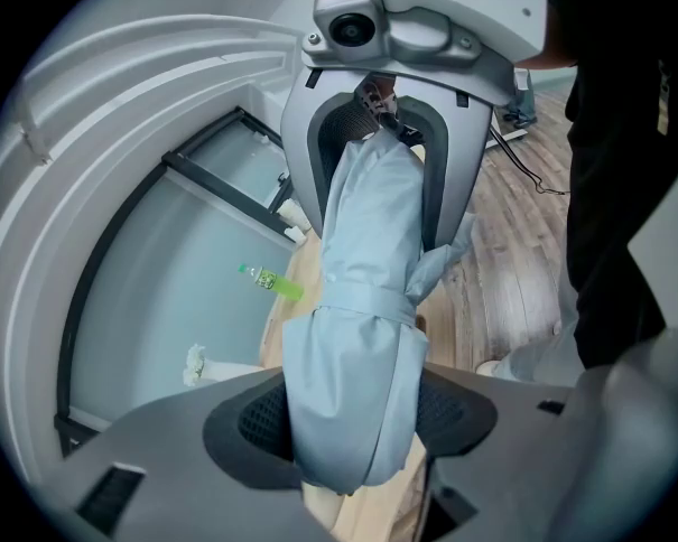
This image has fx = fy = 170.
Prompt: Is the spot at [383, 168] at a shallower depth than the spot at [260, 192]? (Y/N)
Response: Y

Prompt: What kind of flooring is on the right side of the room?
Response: Wood-look planks

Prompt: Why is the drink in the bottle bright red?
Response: The drink in the bottle is actually green, not red.

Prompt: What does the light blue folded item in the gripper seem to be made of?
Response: Smooth fabric

